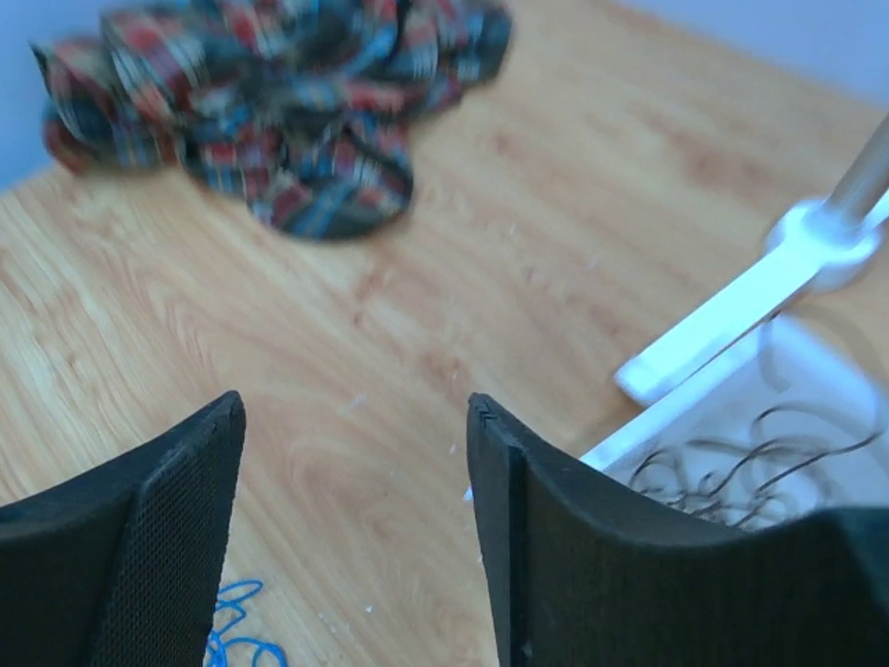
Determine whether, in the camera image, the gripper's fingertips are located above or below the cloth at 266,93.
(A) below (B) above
A
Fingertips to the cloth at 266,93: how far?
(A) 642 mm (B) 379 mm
B
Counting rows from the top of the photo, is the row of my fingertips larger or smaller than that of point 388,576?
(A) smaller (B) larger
A
